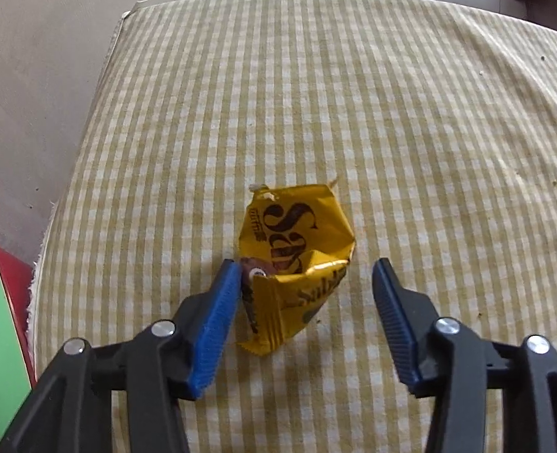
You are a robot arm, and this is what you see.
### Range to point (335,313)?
about 13.3 centimeters

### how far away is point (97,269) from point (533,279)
about 22.8 centimeters

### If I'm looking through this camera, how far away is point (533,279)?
about 12.7 centimeters

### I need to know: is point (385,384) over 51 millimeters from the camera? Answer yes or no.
yes

